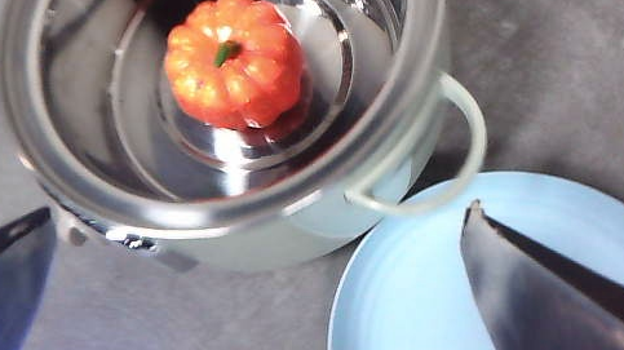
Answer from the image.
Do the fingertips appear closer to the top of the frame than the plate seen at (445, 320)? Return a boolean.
True.

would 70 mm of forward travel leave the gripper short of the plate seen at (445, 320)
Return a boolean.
True

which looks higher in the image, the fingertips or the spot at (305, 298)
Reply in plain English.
In the image, the fingertips appear higher than the spot at (305, 298).

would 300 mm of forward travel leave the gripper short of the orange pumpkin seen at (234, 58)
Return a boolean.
False

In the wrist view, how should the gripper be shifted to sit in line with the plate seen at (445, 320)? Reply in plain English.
106 mm to the right and 162 mm down in the gripper's frame.

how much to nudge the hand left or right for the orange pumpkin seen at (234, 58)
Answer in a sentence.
I'd say 14 mm to the left.

